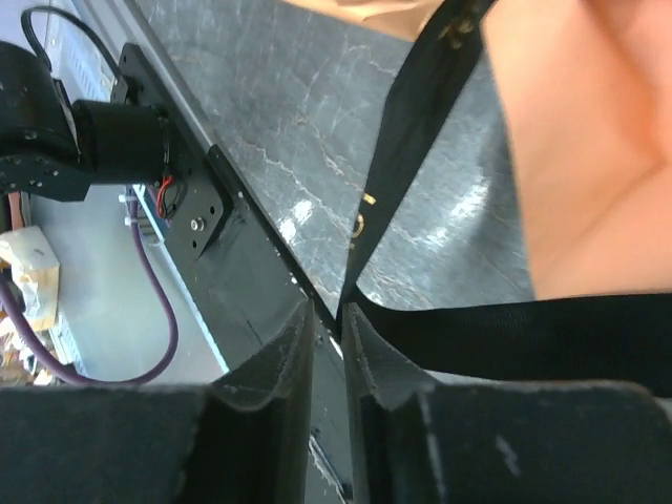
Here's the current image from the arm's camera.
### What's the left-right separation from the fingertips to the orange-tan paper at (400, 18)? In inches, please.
right by 1.2 inches

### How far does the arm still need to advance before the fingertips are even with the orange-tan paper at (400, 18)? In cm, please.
11.2 centimetres

